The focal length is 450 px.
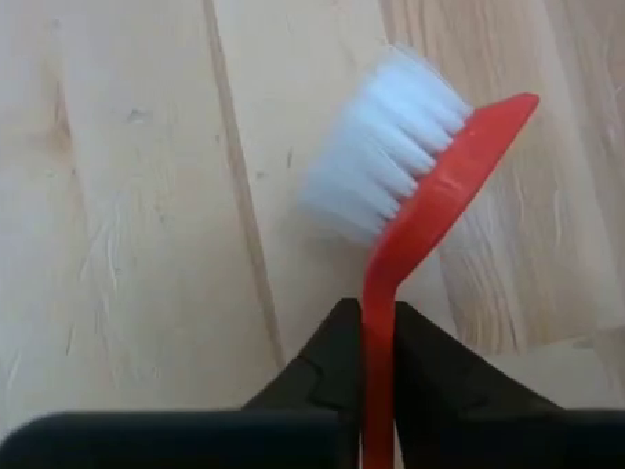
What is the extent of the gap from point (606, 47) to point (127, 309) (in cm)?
14.3

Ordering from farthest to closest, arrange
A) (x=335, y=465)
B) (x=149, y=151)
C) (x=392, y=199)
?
(x=149, y=151)
(x=392, y=199)
(x=335, y=465)

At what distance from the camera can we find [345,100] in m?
0.118

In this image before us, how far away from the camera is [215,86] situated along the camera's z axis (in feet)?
0.394

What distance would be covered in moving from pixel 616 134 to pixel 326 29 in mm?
80

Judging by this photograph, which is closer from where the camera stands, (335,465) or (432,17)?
(335,465)

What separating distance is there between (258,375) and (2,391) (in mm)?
67

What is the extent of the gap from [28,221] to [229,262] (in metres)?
0.055

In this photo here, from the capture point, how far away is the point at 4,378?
4.62 inches

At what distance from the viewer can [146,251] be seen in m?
0.118

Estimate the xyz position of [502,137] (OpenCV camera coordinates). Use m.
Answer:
(0.042, -0.022, 0.098)

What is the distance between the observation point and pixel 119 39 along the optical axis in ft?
0.403

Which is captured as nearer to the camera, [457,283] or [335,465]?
[335,465]

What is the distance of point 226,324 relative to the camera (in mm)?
115

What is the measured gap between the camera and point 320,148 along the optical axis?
0.115 meters

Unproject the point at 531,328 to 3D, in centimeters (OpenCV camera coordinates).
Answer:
(5.5, 2.4, 11.0)

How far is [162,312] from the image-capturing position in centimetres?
11.6

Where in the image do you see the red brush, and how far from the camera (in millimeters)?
[420, 199], 93 millimeters
